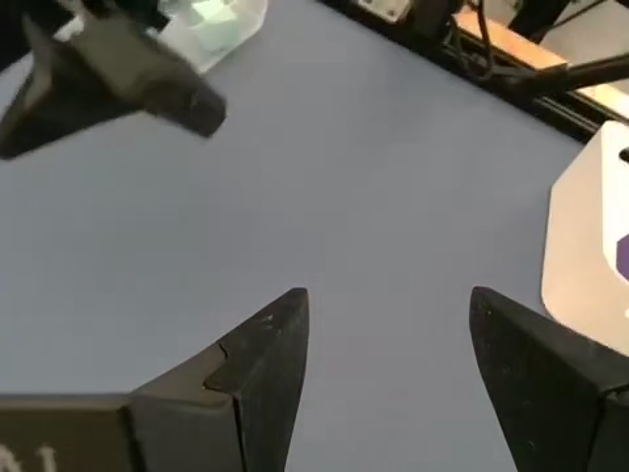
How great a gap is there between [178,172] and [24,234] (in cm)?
10.6

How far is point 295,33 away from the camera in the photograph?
0.461 m

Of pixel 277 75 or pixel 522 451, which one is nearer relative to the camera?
pixel 522 451

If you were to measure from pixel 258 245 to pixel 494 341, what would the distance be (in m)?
0.240

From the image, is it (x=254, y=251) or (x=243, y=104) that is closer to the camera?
(x=254, y=251)

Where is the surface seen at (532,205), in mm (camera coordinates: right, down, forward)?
(218, -31, 407)

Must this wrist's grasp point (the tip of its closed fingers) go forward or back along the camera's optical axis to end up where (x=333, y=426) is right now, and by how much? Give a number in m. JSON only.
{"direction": "forward", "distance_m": 0.151}

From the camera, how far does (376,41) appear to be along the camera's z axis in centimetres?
49.1

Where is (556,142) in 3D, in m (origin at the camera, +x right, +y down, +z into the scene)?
(0.283, -0.110, 0.473)

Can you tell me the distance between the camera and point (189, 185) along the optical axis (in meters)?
0.328

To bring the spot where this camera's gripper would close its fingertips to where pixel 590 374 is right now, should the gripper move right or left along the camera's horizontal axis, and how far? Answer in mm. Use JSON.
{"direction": "right", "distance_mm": 22}

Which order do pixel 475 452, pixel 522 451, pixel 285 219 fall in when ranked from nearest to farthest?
pixel 522 451
pixel 475 452
pixel 285 219

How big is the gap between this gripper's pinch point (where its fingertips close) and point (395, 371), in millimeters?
195

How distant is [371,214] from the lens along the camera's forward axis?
1.158 ft

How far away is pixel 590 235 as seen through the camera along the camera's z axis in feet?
1.017

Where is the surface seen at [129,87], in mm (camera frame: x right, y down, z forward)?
(-65, -52, 155)

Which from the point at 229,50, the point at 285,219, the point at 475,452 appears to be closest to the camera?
the point at 475,452

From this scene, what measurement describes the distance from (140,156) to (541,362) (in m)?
0.323

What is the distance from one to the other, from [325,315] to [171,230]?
0.123 metres

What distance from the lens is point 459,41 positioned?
49.0cm

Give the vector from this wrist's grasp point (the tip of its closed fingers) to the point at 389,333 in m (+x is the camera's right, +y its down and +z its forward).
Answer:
(0.035, 0.050, 0.192)

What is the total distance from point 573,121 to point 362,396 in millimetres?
417

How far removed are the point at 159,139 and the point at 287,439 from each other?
30.5 centimetres

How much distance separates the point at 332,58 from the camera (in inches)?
17.81

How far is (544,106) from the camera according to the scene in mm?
479

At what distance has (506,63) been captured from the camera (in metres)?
0.508
